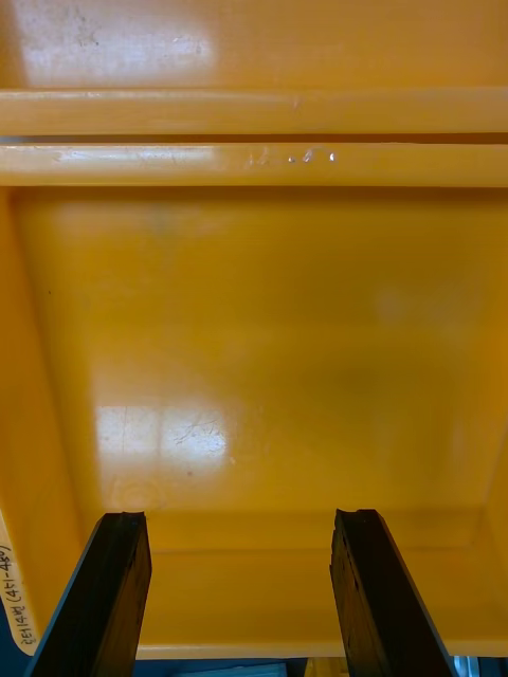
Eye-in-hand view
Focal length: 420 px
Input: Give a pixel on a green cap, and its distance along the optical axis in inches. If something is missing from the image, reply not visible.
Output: not visible
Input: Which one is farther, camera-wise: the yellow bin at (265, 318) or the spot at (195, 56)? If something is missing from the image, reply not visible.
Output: The yellow bin at (265, 318).
